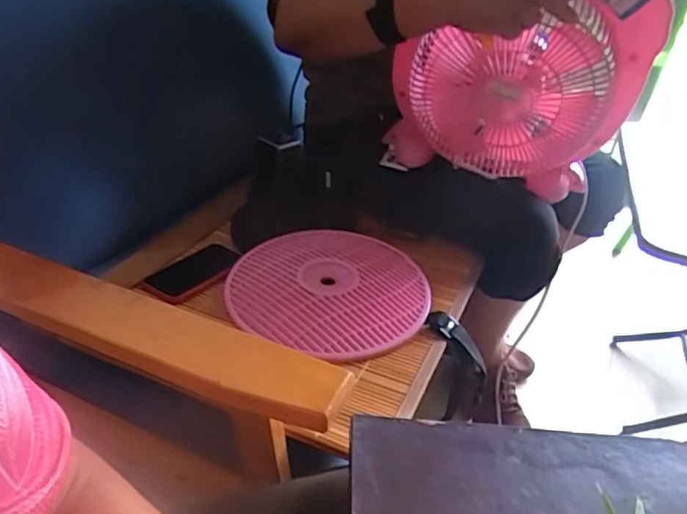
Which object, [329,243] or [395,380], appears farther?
[329,243]

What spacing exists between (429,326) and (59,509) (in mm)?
501

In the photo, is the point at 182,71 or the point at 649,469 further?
the point at 182,71

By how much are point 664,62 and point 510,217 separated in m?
1.62

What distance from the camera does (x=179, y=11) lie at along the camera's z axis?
1.11m

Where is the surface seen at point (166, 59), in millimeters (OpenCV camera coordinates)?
(-331, -367, 1096)

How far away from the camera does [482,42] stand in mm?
785

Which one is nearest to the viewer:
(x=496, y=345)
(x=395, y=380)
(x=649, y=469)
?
(x=649, y=469)

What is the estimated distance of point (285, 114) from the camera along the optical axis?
3.745ft

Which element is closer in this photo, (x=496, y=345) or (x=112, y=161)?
(x=496, y=345)

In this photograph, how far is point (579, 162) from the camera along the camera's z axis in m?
0.89

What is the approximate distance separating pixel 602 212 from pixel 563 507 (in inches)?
35.56

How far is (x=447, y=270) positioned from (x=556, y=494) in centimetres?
51.0

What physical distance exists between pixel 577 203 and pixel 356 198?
370 mm

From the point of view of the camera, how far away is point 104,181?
115.2 centimetres

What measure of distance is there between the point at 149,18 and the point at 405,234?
652 mm

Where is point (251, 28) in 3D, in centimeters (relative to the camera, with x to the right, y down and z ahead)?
(-16.9, -41.6, 108.0)

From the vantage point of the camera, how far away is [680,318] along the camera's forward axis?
1.34 meters

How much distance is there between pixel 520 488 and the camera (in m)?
0.40

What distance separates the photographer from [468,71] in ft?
2.82

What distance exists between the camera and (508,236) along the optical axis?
0.92 m

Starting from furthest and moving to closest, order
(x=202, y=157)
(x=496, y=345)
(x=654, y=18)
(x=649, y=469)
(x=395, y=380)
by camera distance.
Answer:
(x=202, y=157), (x=496, y=345), (x=654, y=18), (x=395, y=380), (x=649, y=469)

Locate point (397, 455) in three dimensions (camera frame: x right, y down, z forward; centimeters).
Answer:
(3.9, 14.2, 40.8)
